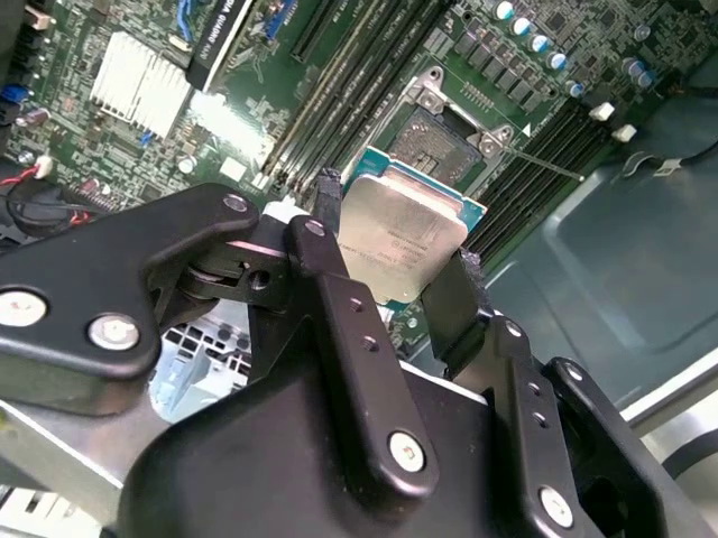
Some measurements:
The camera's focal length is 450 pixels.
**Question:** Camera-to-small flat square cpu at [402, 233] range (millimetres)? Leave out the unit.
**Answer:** 143

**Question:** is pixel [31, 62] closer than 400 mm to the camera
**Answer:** Yes

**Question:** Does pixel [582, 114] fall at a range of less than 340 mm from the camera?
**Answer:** Yes

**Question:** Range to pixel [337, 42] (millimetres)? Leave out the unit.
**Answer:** 238

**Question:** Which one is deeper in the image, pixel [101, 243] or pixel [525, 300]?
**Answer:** pixel [525, 300]

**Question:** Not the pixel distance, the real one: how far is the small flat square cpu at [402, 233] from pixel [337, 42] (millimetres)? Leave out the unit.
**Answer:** 147

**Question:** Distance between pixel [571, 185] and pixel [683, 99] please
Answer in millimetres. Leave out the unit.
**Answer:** 72

